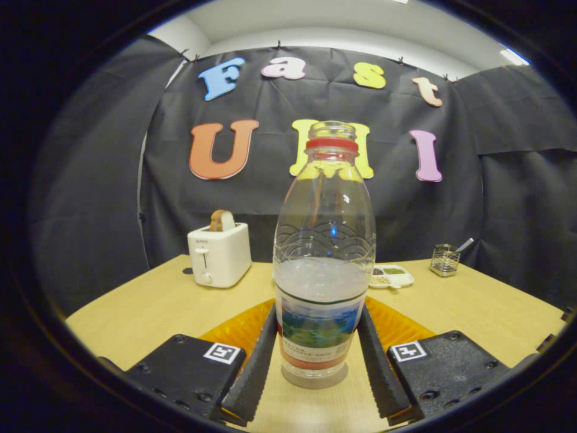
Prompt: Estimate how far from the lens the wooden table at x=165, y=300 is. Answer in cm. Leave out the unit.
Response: 31.3

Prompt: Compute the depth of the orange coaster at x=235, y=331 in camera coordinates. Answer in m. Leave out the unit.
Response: 0.094

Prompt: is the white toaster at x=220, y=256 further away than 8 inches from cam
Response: Yes.

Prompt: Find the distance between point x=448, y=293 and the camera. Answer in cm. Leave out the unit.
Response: 31.9

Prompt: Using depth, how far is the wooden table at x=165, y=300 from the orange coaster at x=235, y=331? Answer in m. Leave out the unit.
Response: 0.339

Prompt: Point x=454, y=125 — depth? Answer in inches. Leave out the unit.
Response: 25.7

